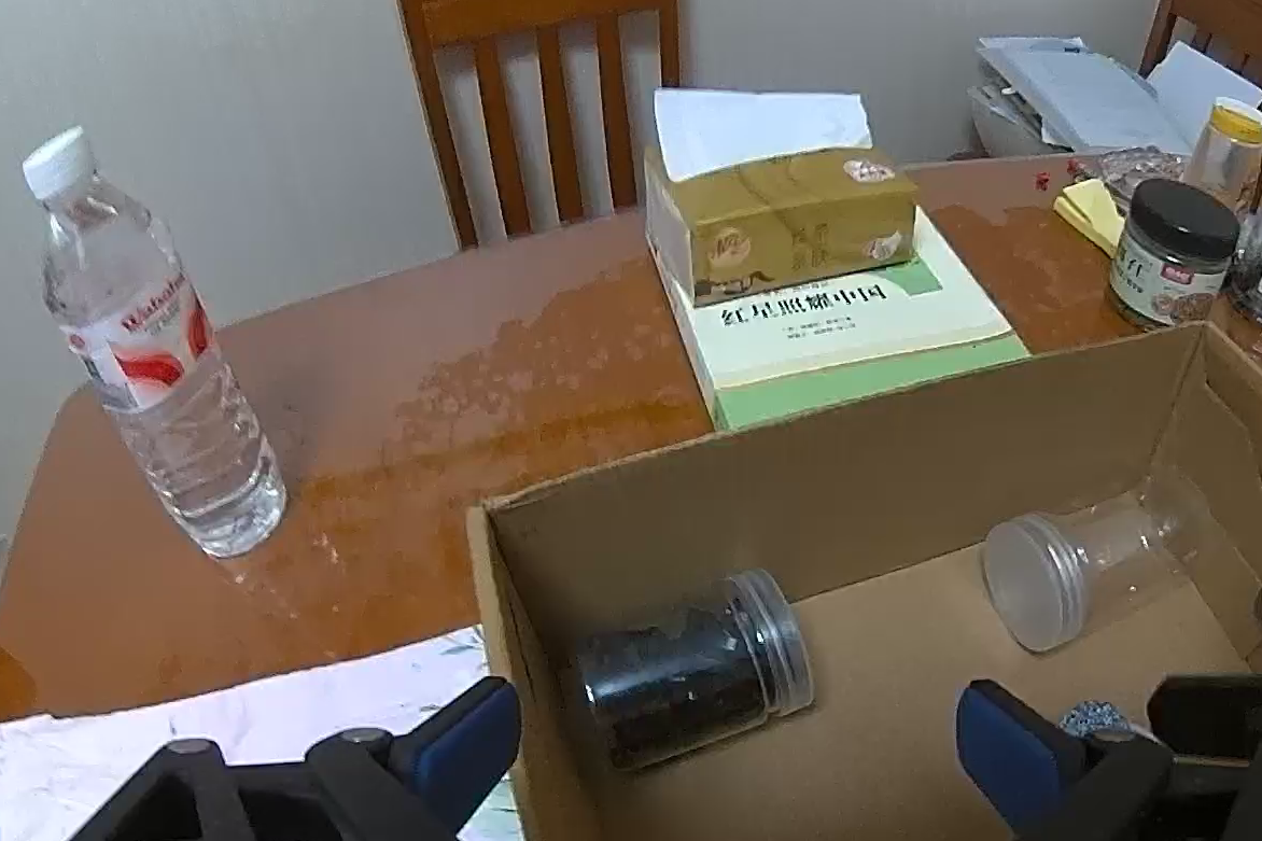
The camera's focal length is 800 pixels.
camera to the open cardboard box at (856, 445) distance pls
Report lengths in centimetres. That's 26.6cm.
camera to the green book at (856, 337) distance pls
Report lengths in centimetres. That's 40.7cm.
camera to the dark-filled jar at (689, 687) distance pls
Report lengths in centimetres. That's 25.9cm.
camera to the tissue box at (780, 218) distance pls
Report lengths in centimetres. That's 39.6cm.
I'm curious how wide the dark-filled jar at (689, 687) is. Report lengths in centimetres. Around 5.0cm across.
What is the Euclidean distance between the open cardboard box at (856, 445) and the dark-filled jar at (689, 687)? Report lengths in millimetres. roughly 98mm
